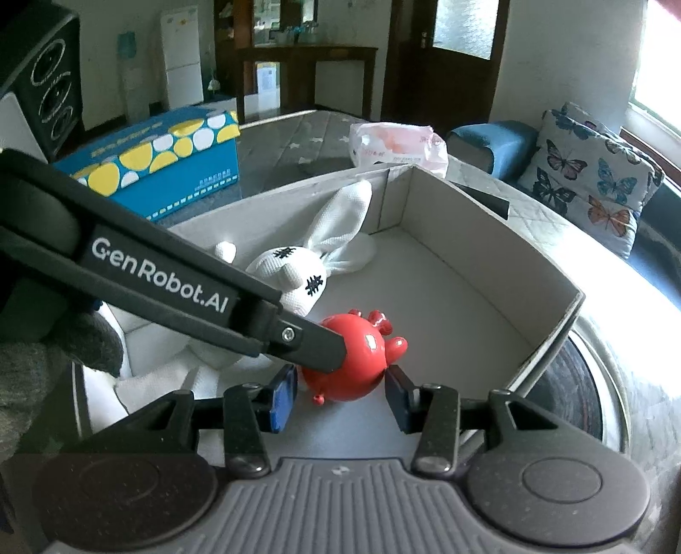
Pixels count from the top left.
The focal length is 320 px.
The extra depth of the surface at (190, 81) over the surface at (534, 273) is 264 cm.
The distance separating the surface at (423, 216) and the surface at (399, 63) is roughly 222 cm.
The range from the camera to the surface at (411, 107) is 202 cm.
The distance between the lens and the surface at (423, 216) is 28 cm.
